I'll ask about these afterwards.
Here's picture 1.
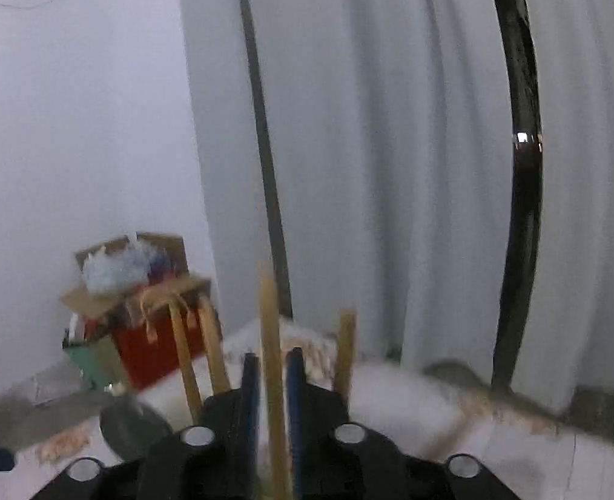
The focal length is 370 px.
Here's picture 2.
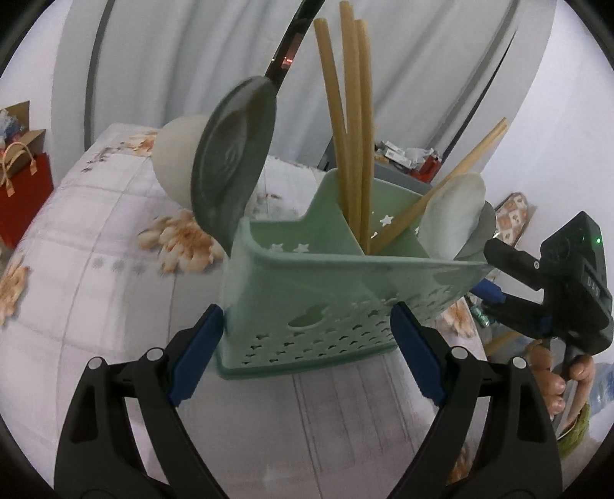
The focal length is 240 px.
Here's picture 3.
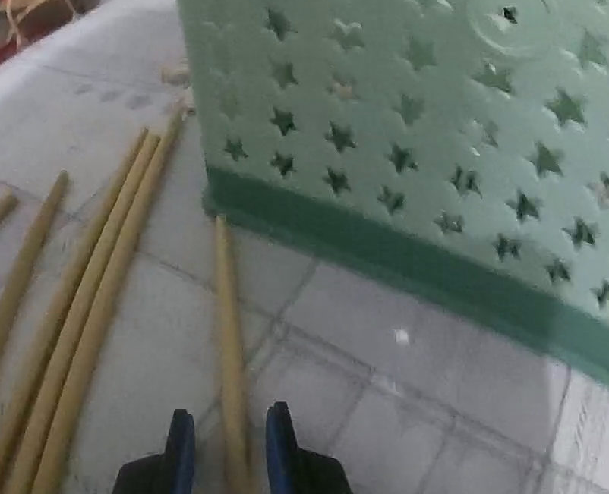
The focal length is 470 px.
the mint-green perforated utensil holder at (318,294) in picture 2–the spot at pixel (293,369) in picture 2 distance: 117 millimetres
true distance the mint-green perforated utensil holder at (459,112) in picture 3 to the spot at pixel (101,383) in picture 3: 131 millimetres
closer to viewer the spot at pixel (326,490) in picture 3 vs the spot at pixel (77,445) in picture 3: The spot at pixel (326,490) in picture 3
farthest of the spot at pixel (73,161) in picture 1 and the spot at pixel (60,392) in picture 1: The spot at pixel (73,161) in picture 1
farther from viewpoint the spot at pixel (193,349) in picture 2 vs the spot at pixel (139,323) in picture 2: The spot at pixel (139,323) in picture 2
